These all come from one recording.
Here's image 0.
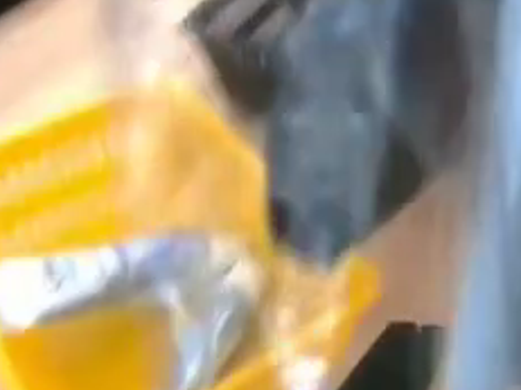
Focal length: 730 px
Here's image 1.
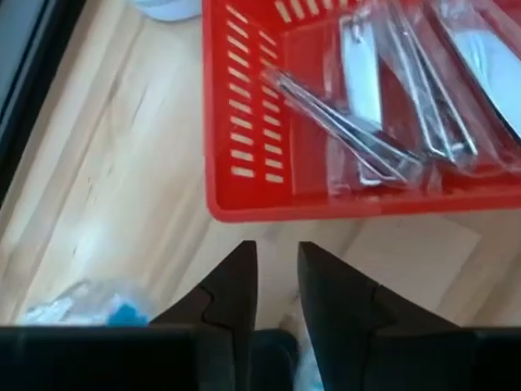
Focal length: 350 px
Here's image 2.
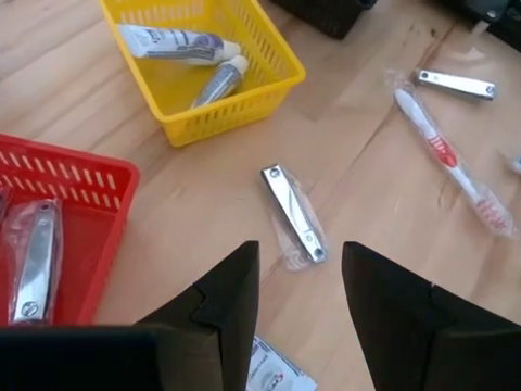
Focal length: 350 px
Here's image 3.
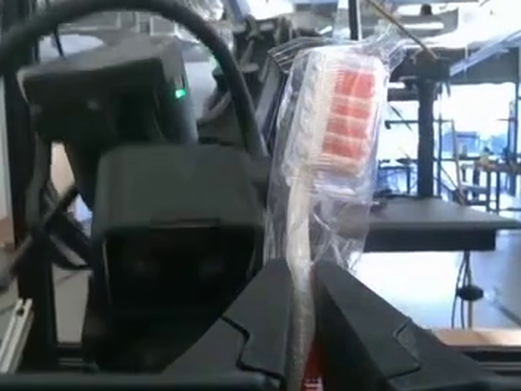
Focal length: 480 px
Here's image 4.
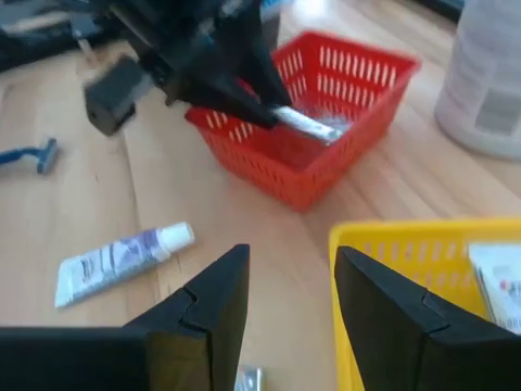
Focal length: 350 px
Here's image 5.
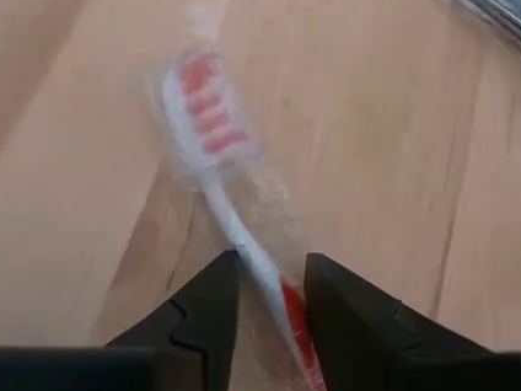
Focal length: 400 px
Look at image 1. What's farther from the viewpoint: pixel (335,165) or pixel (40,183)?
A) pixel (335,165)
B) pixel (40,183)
B
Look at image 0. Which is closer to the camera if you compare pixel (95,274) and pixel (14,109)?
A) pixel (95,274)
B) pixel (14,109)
A
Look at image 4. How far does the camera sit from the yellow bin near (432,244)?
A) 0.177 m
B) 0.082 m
A
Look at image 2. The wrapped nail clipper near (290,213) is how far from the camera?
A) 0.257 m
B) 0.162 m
A
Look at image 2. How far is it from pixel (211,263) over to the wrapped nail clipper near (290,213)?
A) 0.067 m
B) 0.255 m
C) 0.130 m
A
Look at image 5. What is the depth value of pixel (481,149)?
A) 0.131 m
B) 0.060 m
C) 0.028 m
A
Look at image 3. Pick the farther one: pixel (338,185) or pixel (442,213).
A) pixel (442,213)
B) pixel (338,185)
A
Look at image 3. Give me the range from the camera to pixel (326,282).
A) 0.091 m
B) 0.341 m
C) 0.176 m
A
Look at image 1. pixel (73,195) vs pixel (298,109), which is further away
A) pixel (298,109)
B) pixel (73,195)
B
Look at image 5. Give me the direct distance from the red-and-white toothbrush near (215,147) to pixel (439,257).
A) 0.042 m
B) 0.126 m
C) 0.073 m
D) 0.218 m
C
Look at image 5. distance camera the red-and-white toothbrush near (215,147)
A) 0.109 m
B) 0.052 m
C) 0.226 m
A
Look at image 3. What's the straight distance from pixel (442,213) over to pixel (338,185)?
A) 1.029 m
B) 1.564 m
A
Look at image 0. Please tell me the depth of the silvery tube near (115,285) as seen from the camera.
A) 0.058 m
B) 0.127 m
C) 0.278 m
C
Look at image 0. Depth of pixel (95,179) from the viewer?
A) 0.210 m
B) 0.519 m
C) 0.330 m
C
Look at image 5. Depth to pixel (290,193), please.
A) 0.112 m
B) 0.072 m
A
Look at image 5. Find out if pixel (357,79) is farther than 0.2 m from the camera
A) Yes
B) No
B
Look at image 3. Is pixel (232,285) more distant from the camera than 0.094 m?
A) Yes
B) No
A
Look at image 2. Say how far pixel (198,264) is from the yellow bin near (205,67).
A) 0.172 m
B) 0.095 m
A
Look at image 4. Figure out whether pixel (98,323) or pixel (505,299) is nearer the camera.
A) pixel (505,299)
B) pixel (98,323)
A
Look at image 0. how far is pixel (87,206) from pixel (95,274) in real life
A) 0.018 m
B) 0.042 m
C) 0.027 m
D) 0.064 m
D
